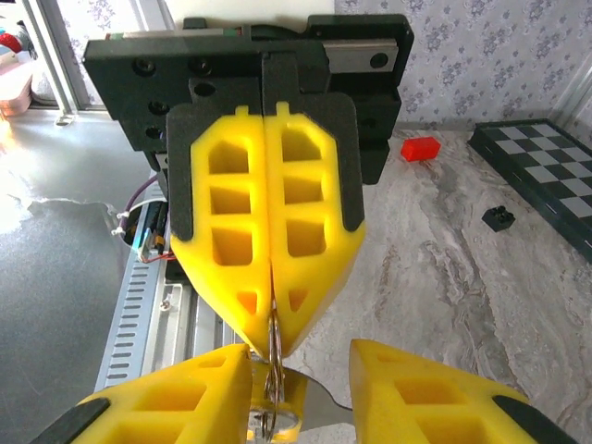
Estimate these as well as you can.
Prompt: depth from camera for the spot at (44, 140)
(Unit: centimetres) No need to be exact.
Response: 59 centimetres

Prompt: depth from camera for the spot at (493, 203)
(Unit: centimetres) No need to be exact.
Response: 59 centimetres

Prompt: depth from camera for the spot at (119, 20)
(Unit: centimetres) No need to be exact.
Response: 59 centimetres

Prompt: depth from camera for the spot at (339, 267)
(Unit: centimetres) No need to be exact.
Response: 9 centimetres

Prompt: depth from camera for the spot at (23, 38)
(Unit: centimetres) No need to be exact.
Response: 78 centimetres

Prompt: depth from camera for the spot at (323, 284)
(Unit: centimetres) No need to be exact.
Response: 9 centimetres

